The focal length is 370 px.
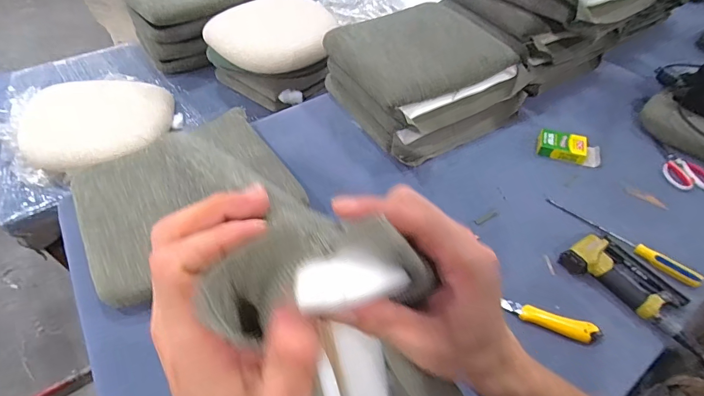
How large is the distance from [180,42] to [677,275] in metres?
1.594

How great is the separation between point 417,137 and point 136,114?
86.8 cm

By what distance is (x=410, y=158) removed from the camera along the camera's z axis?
0.967 meters

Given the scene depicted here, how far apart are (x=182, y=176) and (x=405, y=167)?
54.7 centimetres

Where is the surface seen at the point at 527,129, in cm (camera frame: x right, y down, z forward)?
(51.2, -20.1, 108.5)

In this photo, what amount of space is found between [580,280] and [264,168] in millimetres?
703

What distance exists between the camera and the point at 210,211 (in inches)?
7.18

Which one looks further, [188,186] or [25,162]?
[25,162]

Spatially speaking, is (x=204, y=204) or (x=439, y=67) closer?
(x=204, y=204)

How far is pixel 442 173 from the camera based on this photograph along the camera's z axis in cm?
95.5

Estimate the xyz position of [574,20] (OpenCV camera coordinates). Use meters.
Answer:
(0.604, -0.485, 1.009)

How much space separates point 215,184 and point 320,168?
0.902 ft

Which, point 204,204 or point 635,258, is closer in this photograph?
point 204,204

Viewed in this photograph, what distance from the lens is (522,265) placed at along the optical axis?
2.590 ft

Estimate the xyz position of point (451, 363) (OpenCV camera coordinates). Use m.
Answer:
(0.053, 0.088, 0.199)

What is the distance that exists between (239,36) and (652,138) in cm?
128.3

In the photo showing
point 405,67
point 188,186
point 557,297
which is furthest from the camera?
point 405,67

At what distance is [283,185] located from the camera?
81.4 cm

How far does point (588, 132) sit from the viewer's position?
3.625 feet

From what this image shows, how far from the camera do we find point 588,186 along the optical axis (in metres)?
1.097

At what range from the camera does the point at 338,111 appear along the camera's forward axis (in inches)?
42.67

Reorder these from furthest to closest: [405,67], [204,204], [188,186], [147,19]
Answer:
1. [147,19]
2. [405,67]
3. [188,186]
4. [204,204]

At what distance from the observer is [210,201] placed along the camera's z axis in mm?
184
